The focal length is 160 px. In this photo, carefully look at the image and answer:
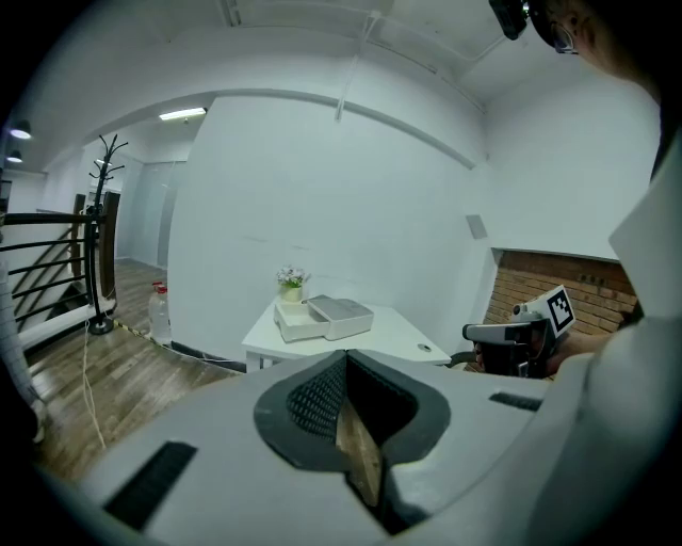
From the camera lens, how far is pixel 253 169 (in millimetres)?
882

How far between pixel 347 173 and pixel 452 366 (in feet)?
5.399

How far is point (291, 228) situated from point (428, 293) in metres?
1.153

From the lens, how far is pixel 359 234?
41.68 inches

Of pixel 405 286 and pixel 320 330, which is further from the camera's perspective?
pixel 405 286

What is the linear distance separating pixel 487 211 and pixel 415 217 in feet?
3.029

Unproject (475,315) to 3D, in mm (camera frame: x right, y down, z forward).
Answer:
(1239, 406, 1218)

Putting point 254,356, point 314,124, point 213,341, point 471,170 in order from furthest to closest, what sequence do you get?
1. point 471,170
2. point 213,341
3. point 314,124
4. point 254,356

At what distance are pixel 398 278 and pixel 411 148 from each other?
1.036 meters

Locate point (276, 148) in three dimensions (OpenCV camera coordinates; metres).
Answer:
(-0.443, -0.827, 0.885)

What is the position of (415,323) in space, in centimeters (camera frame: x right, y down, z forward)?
(60.5, 43.5, 123.9)

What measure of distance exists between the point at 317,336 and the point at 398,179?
1143mm

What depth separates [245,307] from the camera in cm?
100.6

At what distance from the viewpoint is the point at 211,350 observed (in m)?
1.008

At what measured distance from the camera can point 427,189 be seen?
109.2 centimetres

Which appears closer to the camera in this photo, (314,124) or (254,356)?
(254,356)

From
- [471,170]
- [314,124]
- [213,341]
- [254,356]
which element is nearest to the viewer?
[254,356]

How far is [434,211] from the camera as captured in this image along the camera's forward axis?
1125mm

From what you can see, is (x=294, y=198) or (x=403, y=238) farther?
(x=403, y=238)

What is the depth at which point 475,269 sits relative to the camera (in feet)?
3.961

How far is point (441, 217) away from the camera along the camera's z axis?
1143mm

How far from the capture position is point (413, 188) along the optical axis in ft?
3.519

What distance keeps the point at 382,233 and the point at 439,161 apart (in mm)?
852
